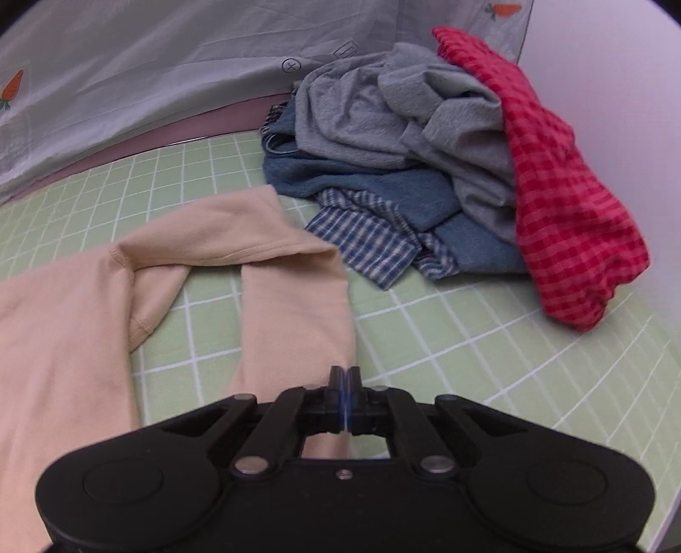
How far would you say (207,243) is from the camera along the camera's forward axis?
0.704ft

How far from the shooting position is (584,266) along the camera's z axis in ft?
0.67

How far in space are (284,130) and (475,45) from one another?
9.46 inches

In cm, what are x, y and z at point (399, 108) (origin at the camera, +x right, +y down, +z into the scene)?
(4.6, -16.6, 24.4)

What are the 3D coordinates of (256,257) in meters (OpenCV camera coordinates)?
(-0.066, -0.027, 0.222)

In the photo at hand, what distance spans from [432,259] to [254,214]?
0.15 m

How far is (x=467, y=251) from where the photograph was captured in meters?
0.25

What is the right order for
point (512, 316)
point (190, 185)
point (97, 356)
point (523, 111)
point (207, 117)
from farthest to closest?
point (207, 117) > point (190, 185) > point (512, 316) > point (523, 111) > point (97, 356)

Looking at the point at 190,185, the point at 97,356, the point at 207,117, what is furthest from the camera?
the point at 207,117

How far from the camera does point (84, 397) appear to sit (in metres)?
0.14

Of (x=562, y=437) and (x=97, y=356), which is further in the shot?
(x=97, y=356)

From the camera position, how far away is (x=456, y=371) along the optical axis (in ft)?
0.68

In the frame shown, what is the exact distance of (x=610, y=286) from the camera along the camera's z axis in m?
0.21

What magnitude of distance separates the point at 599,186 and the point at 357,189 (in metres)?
0.27

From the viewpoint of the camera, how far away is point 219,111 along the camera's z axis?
0.39 metres

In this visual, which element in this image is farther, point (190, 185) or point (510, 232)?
point (190, 185)

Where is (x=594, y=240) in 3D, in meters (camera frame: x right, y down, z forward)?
(0.210, -0.047, 0.207)

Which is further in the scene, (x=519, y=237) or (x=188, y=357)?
(x=519, y=237)

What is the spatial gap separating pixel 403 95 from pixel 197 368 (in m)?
0.26

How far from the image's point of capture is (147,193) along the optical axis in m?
0.30

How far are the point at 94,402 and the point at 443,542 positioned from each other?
203mm

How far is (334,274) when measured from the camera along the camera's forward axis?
0.775 feet

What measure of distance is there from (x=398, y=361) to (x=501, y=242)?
0.489 ft
